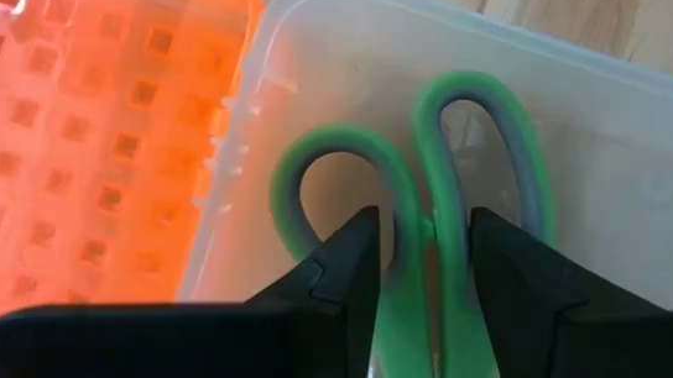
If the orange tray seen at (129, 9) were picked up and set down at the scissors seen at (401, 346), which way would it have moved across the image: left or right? Right.
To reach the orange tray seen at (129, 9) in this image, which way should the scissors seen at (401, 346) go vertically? Up.
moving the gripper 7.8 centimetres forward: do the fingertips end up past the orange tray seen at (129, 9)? Yes.
